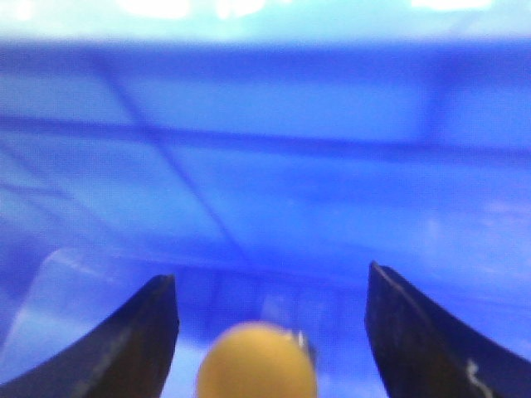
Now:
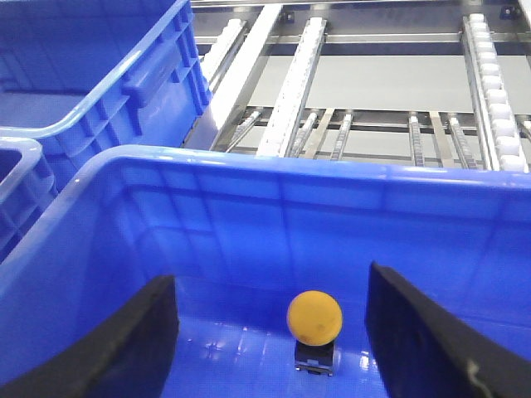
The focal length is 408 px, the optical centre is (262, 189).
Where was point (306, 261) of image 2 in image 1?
[256, 238]
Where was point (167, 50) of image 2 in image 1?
out of view
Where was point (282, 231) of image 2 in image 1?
[188, 191]
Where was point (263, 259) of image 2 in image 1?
[177, 231]
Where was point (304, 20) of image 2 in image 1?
out of view
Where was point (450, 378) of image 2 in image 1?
on the gripper
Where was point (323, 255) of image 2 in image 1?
[287, 231]
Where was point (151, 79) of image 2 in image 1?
out of view
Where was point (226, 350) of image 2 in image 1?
hidden
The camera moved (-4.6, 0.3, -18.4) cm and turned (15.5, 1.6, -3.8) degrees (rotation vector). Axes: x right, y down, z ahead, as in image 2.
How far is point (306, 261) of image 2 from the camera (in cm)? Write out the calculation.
Same point in image 1: (256, 238)
Lens distortion: small
Without the rotation = (256, 238) rotated by (-15.5, -1.6, 3.8) degrees = (236, 356)
Parallax in y = 356 − 261 = 95 px
Pixels from centre = 356 − 189 = 167 px
Depth = (focal length × move down − pixels from centre × move ahead) ÷ parallax = (408 × 0.3 − 167 × (-18.4)) ÷ 95 = (122.4 − (-3072.8)) ÷ 95 = 3195.2 ÷ 95 = 33.6 cm
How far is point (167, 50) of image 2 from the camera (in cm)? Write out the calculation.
Same point in image 1: out of view, so can't triangulate
Depth ≈ 48.6 cm
